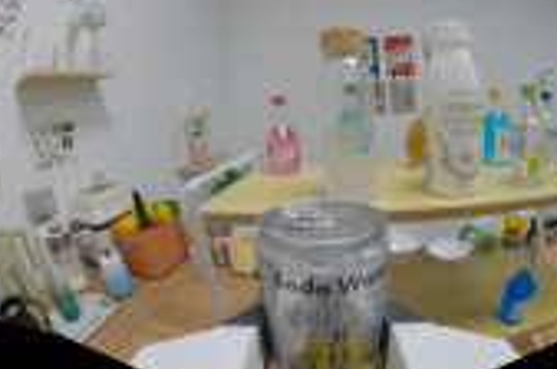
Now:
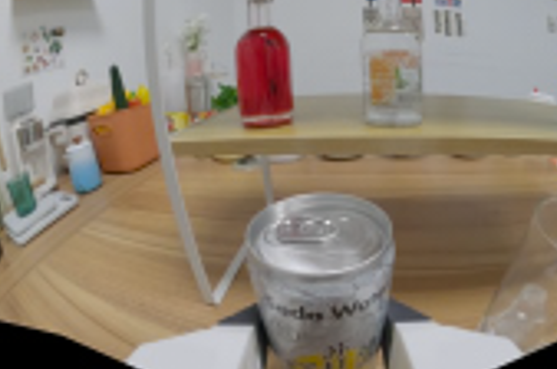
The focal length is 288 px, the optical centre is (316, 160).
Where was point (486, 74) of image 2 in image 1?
hidden
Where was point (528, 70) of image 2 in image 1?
hidden
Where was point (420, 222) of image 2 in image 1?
hidden
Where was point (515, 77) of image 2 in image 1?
hidden
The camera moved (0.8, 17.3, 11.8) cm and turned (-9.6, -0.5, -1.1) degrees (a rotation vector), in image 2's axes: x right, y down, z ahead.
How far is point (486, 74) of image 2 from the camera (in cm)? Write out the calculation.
Same point in image 1: hidden, so can't triangulate
Depth by eye: about 173.0 cm
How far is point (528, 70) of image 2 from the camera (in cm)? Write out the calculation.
Same point in image 1: hidden, so can't triangulate
Depth by eye: about 164.5 cm
